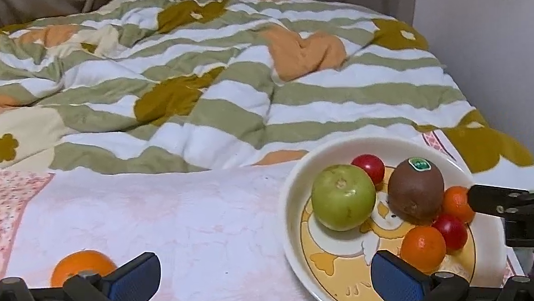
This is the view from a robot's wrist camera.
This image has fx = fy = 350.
To reach the pale cloth @ (195, 225), the kiwi would have to move horizontally in the image, toward the left.
Which way the green apple moves to reach the pale cloth @ (195, 225), left or right in the image: left.
